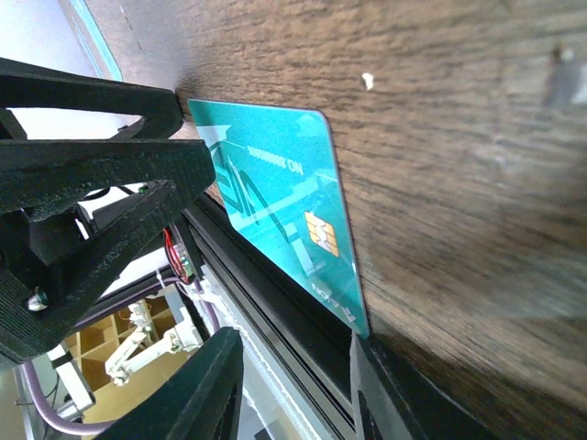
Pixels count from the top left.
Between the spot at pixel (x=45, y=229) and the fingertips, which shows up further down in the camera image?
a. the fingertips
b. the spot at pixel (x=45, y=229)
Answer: a
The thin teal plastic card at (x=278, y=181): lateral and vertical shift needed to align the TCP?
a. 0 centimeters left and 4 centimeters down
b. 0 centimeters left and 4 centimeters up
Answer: b
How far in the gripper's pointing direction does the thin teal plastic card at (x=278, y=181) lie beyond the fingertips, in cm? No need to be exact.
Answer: 1 centimeter.
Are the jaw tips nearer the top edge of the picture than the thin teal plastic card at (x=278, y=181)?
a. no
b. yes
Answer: a
